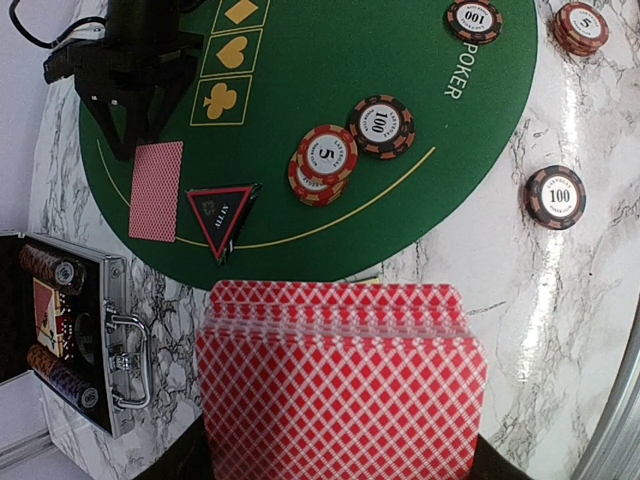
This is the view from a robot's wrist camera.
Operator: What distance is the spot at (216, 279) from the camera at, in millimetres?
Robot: 260 millimetres
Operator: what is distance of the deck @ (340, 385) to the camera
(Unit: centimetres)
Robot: 6.1 centimetres
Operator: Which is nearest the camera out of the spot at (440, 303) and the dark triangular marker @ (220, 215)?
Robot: the spot at (440, 303)
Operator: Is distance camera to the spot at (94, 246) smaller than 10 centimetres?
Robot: no
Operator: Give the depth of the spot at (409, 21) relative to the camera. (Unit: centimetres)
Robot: 20.5 centimetres
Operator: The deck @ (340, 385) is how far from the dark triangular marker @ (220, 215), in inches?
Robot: 8.1 inches
